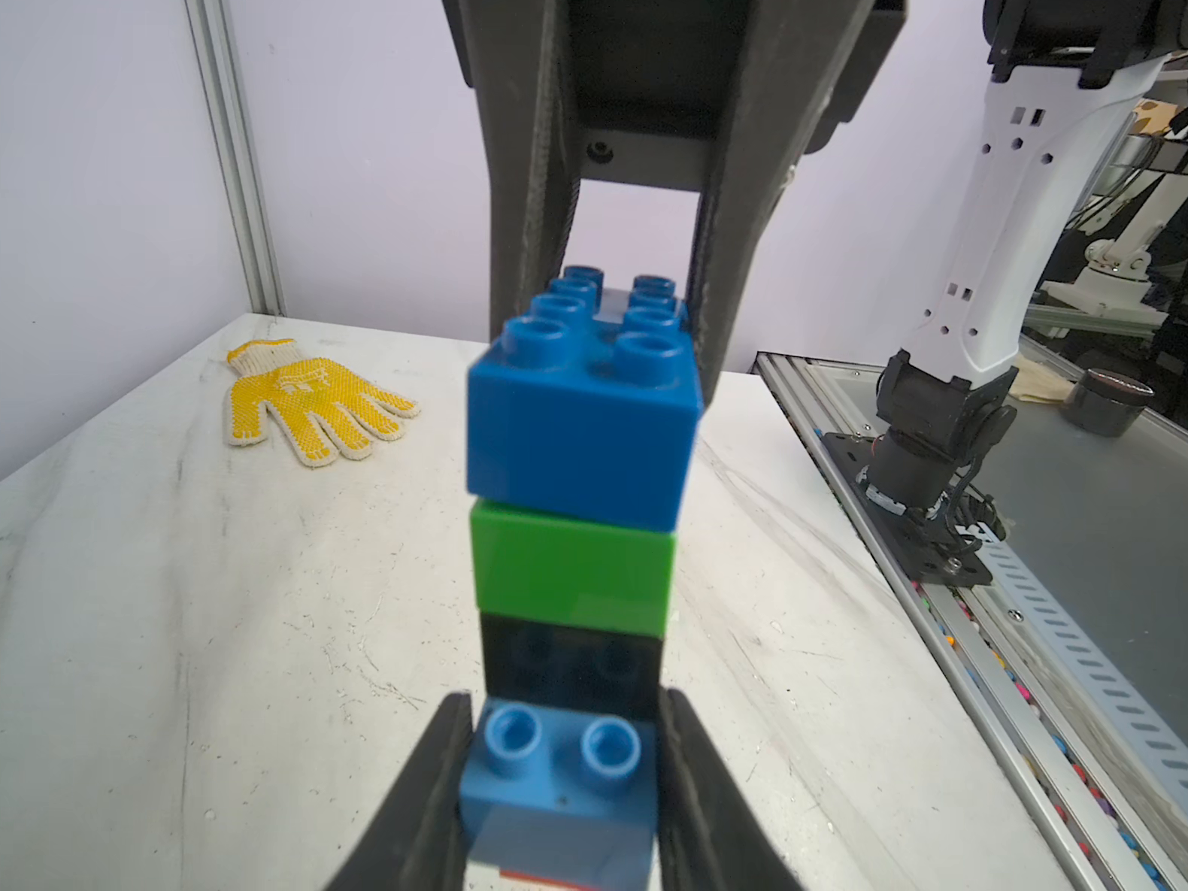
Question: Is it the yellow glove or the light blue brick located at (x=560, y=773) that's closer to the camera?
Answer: The light blue brick, it seems.

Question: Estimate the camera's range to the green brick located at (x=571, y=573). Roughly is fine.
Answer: It's roughly 3 inches from the lens.

